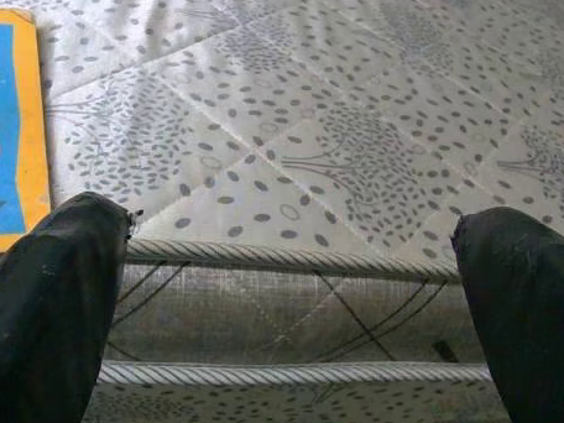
<question>What depth would a depth sensor at the camera report for point (536, 318)?
A. 364 mm
B. 166 mm
C. 76 mm
D. 798 mm</question>
<answer>C.</answer>
<question>Please report the distance between the lens and point (429, 120).
A. 191 mm
B. 723 mm
C. 371 mm</question>
<answer>C.</answer>
<question>How far from the camera would you say point (381, 217) is?
A. 1298 mm
B. 622 mm
C. 2709 mm
D. 298 mm</question>
<answer>D.</answer>
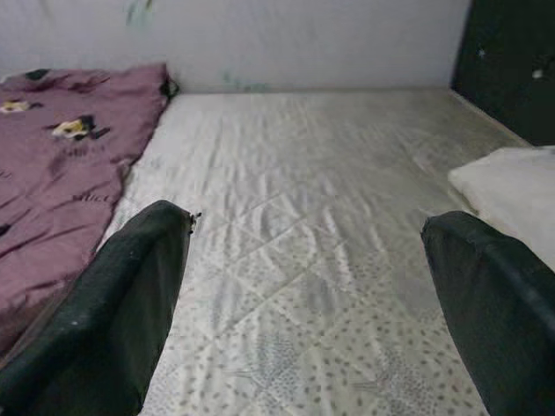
<question>What depth would a depth sensor at the camera report for point (122, 170)?
A. 506 mm
B. 307 mm
C. 833 mm
D. 1370 mm</question>
<answer>C.</answer>
<question>Please report the distance between the lens and point (178, 378).
A. 834 mm
B. 126 mm
C. 237 mm
D. 444 mm</question>
<answer>D.</answer>
<question>How far from the camera would you say point (395, 301) is?
A. 910 mm
B. 1542 mm
C. 537 mm</question>
<answer>C.</answer>
